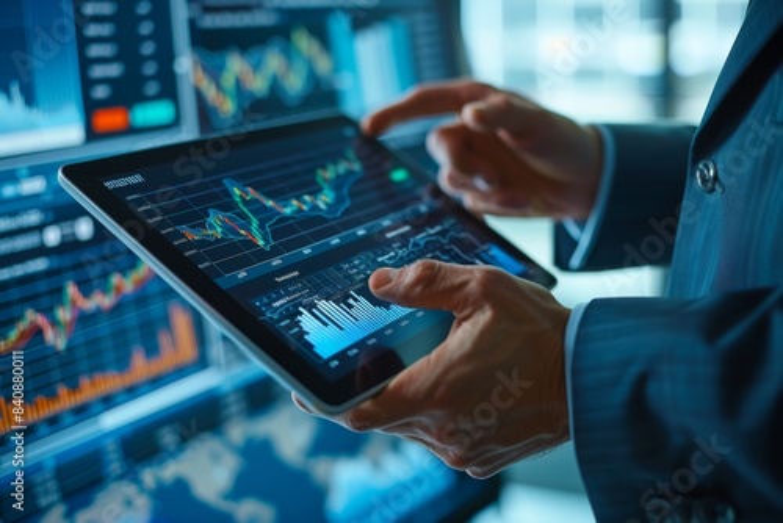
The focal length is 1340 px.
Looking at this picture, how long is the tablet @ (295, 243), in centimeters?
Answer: around 25.0 cm
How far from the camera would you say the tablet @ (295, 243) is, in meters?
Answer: around 0.679 m
